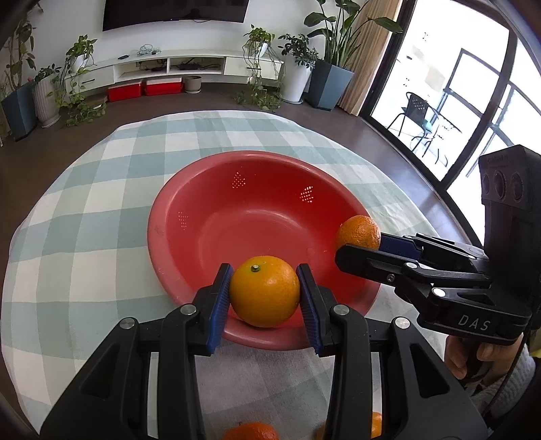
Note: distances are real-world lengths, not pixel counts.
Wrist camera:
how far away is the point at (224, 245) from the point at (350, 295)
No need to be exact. around 13 centimetres
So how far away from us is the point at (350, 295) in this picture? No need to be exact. around 14 centimetres
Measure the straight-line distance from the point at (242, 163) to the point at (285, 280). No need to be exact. around 15 centimetres
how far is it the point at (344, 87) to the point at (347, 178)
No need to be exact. around 212 centimetres
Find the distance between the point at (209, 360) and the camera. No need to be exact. around 13 centimetres
